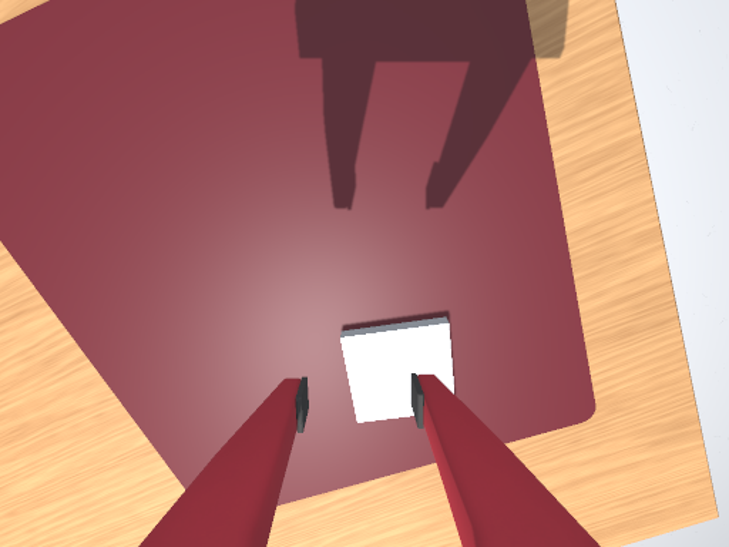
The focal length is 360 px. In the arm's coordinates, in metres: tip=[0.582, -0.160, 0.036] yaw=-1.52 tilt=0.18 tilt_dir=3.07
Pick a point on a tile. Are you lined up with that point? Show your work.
Tile: at (392, 365)
Where the gripper would land: (360, 293)
Offset right in the picture ≈ 0.022 m
Offset up in the picture ≈ -0.052 m
Picture right, in the arm's axes = (cos(yaw), sin(yaw)) = (cos(-1.52), sin(-1.52)) = (0.051, -0.999)
Picture up, in the arm's axes = (-sin(yaw), cos(yaw)) = (0.999, 0.051)
Move = offset right · picture right + offset up · picture up = 0.022 · (0.051, -0.999) + (-0.052) · (0.999, 0.051) = (-0.051, -0.025) m
Target = tip + move = (0.582, -0.160) + (-0.051, -0.025) = (0.531, -0.185) m
Length of the move = √((-0.051)² + (-0.025)²) = 0.057 m
Lined up (within 0.02 m)? 0.057 ≥ 0.02, so no
